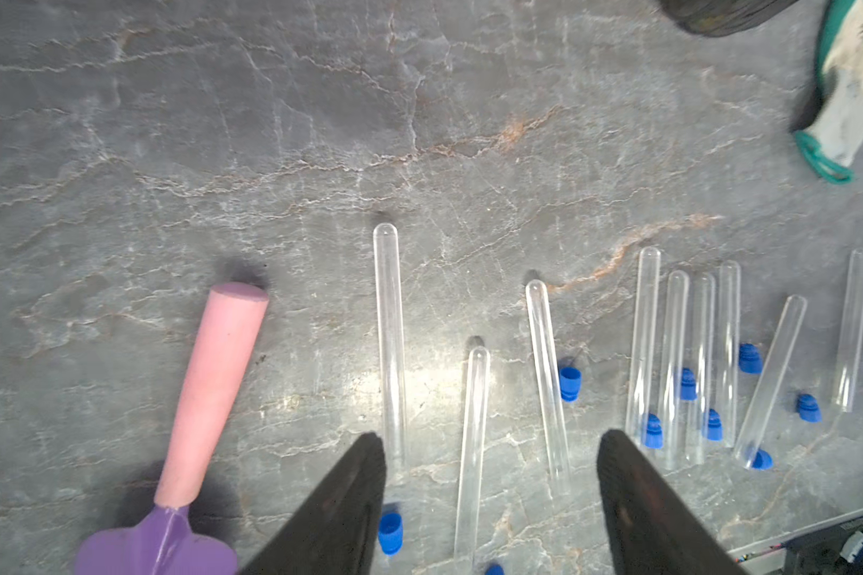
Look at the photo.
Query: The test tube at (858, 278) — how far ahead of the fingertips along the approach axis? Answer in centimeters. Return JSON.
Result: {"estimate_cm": 23.1}
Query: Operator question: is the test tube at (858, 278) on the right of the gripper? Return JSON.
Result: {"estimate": true}
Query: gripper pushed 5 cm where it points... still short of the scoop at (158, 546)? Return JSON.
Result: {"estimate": false}
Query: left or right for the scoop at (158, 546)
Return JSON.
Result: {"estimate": "left"}
